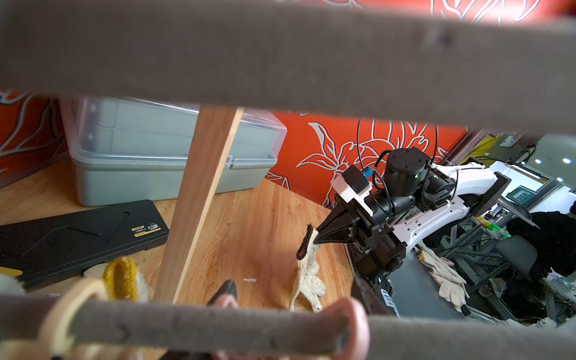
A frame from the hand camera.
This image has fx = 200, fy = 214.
Project the fingertip-to-black case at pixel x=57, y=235 vector onto the approach axis: how long is it (inches)?
Something like 5.8 in.

left or right to line up w/ the black case?
Hmm, left.

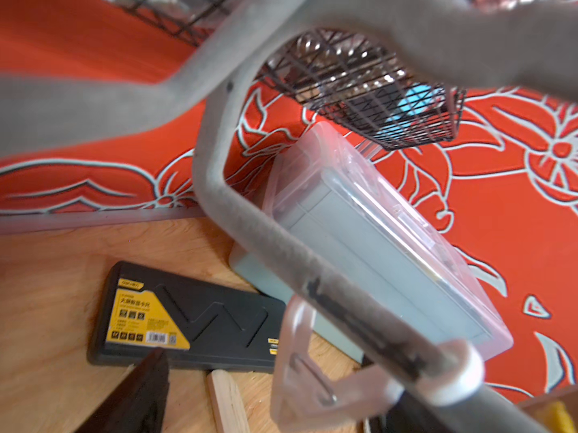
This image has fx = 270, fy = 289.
Project the fingertip-to-yellow label at pixel x=143, y=325 vector onto the approach axis: how long is it (inches)?
Something like 4.8 in.

left or right to line up w/ the yellow label at pixel x=143, y=325?
Hmm, left.

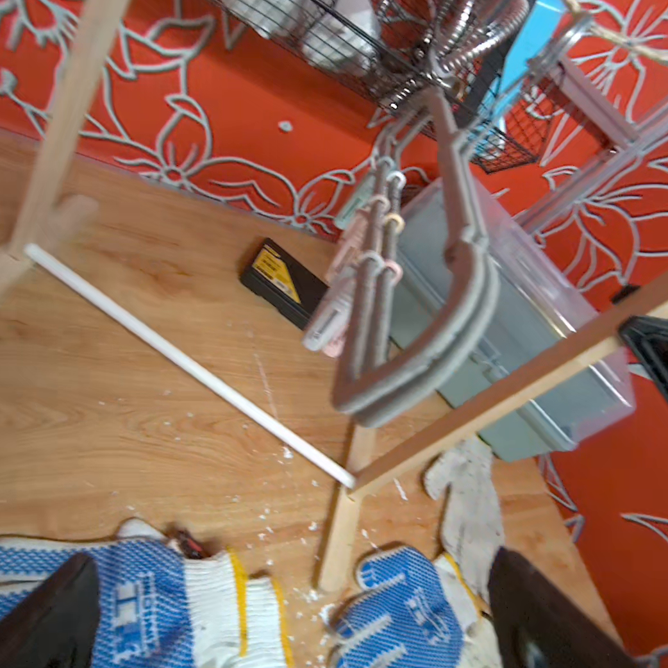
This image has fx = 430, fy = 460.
Project the fingertip-to-white rod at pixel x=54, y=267 vector onto the approach axis: how long is it (inches)?
Something like 13.5 in.

left or right to line up w/ the white rod?
Hmm, left.

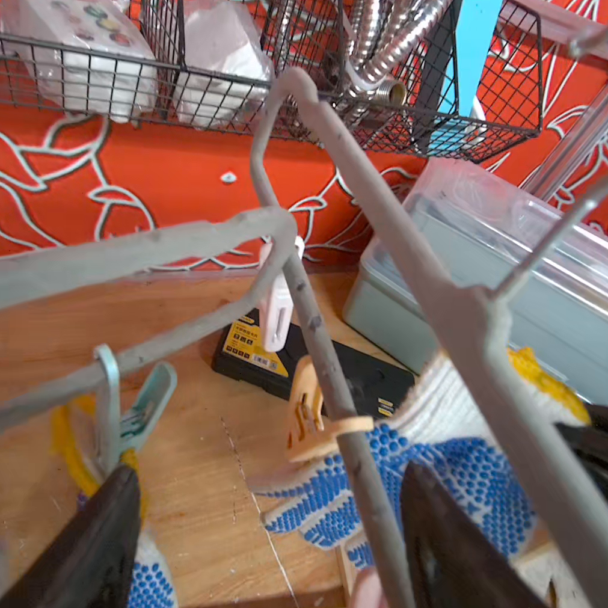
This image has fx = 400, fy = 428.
Project the fingertip-to-yellow label at pixel x=245, y=339 vector onto the approach axis: how long is it (inches)?
Something like 12.5 in.

left or right to line up w/ the yellow label at pixel x=245, y=339?
Hmm, left.

